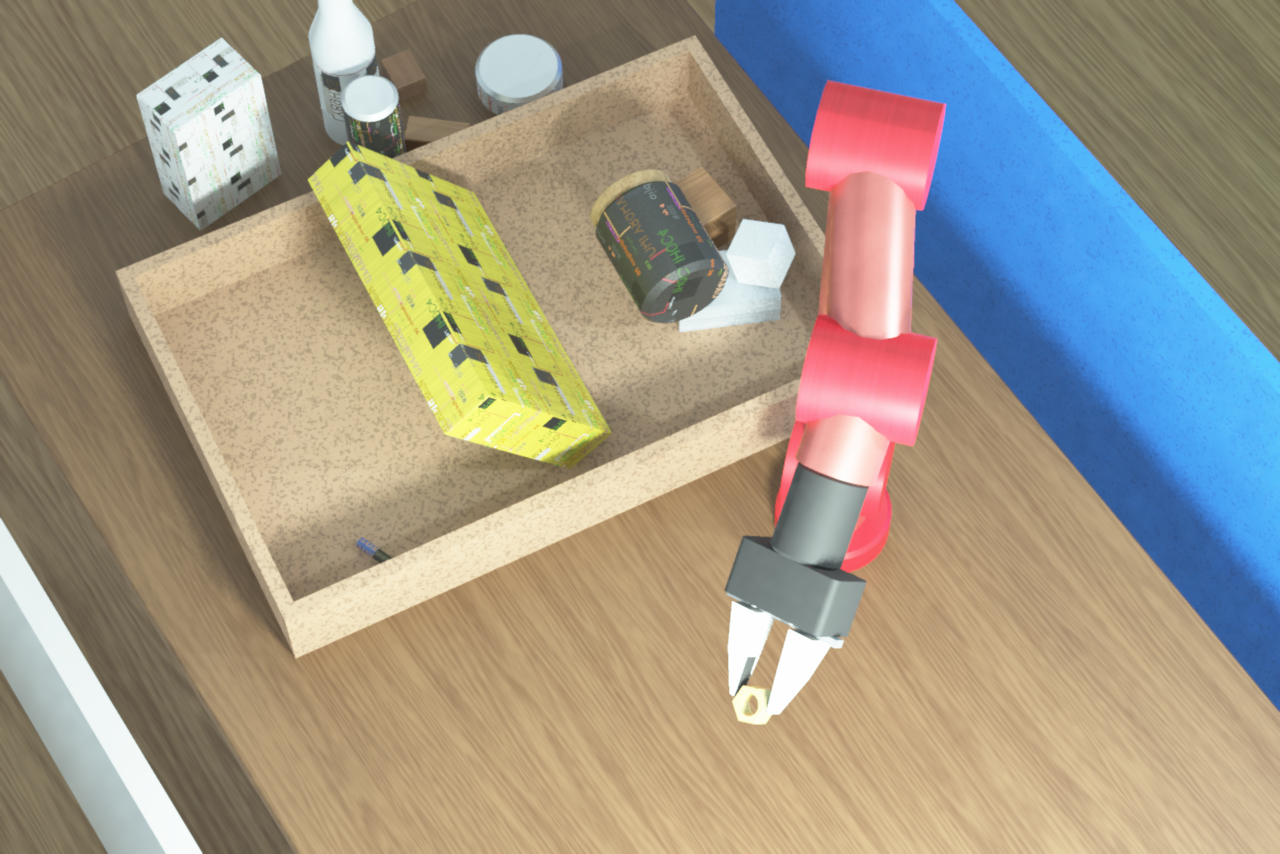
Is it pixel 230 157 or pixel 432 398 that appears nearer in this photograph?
pixel 432 398

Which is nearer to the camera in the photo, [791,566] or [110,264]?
[791,566]

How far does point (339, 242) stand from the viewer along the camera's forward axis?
102.63 inches

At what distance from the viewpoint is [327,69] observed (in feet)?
8.41

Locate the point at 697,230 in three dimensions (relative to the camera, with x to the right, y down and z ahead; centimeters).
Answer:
(5.2, -17.8, 246.7)

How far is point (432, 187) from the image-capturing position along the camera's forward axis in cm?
252.1

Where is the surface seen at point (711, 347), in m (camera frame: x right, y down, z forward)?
(0.067, -0.074, 2.544)

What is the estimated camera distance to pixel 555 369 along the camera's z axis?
245.9cm

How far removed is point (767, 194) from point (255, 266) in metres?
0.49

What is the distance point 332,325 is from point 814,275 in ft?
1.49

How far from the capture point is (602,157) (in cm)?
265.3

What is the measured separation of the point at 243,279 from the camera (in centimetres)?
258.7

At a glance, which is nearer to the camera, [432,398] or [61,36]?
[432,398]

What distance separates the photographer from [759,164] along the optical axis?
2569mm

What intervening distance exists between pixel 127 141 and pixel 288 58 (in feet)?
0.80

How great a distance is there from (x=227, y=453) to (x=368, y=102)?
350 millimetres

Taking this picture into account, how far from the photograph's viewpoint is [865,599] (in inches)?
95.11
